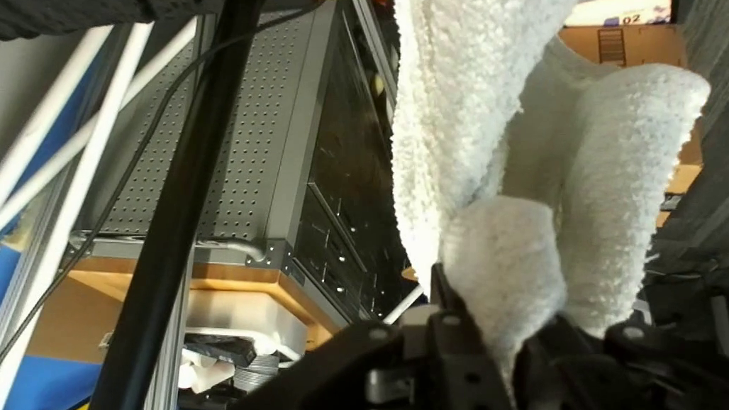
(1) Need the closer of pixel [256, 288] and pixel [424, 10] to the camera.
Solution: pixel [424, 10]
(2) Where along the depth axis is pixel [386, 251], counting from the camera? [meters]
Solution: 2.07
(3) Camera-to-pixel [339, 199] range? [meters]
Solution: 1.46
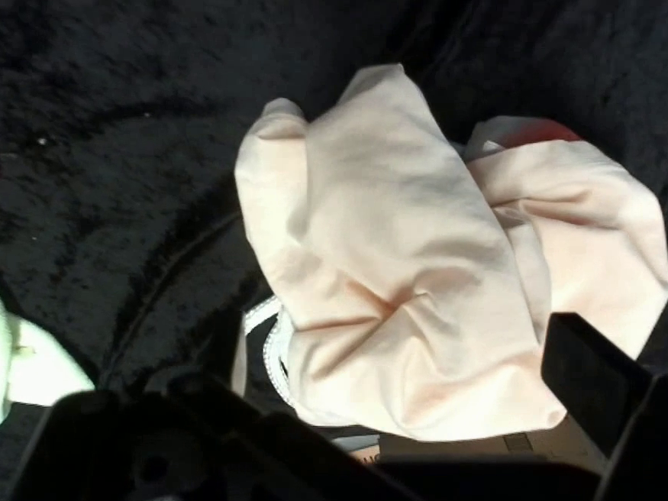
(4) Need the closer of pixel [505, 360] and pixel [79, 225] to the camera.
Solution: pixel [505, 360]
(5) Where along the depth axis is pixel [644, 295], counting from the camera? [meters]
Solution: 0.31
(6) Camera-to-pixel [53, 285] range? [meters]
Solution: 0.43
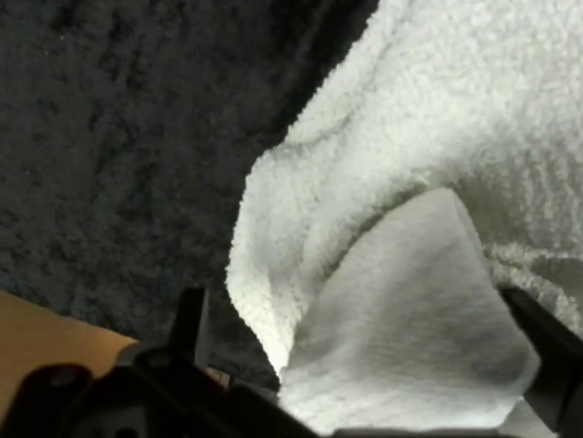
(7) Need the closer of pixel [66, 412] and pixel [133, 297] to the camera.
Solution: pixel [66, 412]
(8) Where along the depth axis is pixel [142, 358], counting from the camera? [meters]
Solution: 0.11
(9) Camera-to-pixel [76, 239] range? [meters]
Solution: 0.22
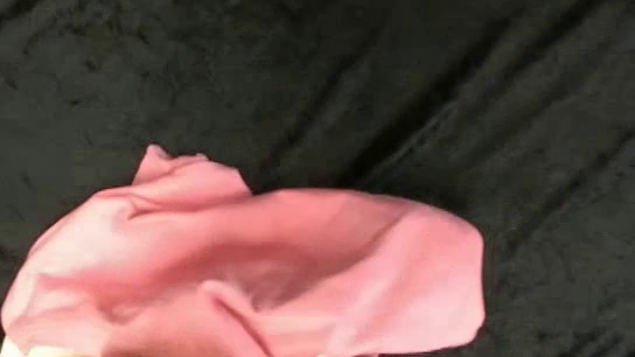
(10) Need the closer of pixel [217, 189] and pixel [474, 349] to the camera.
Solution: pixel [217, 189]
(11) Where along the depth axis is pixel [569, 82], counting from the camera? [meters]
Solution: 0.53
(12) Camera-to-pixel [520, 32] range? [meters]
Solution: 0.52
